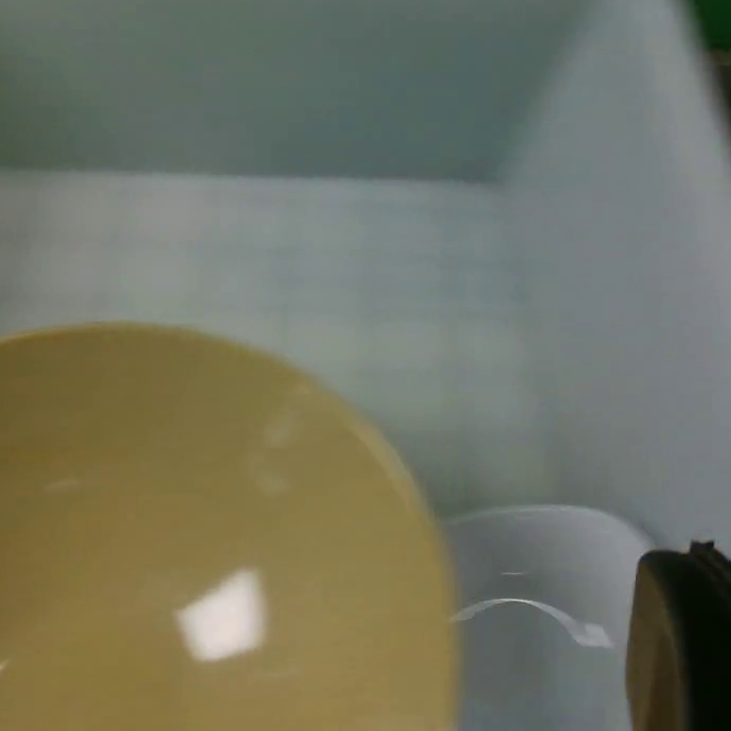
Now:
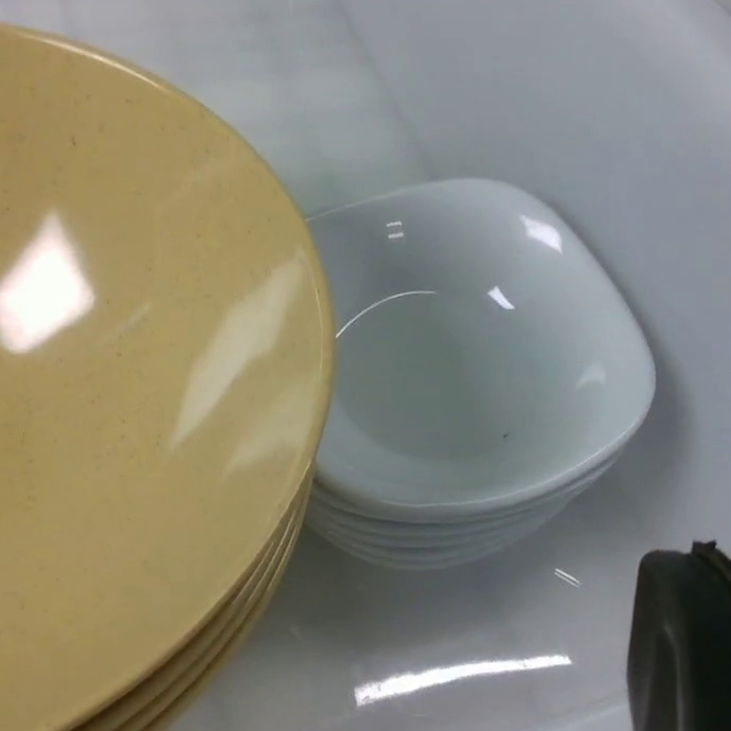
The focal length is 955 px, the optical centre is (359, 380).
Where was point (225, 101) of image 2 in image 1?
[383, 335]
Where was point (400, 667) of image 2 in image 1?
out of view
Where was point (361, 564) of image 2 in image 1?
out of view
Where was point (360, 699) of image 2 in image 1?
out of view
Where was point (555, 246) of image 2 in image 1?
hidden
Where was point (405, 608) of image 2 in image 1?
out of view
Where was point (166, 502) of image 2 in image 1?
out of view
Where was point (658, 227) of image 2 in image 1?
out of view
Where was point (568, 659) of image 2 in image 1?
out of view
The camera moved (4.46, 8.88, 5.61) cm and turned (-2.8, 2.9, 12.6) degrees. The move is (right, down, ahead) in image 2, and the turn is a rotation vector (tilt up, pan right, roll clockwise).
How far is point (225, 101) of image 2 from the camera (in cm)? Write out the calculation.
Match in image 1: (383, 335)
Lens distortion: small
Without the rotation = (383, 335) rotated by (2.8, -2.9, -12.6) degrees = (319, 290)
Shift in y = 290 - 101 = 189 px
Pixels from centre = 290 - 380 = -90 px
Depth = (focal length * move down - pixels from centre * move ahead) / shift = (955 * 8.88 - (-90) * 5.61) / 189 = (8480.4 - (-504.9)) / 189 = 8985.3 / 189 = 47.5 cm
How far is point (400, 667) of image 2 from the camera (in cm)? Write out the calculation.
Match in image 1: out of view, so can't triangulate
Estimated depth: about 31.5 cm
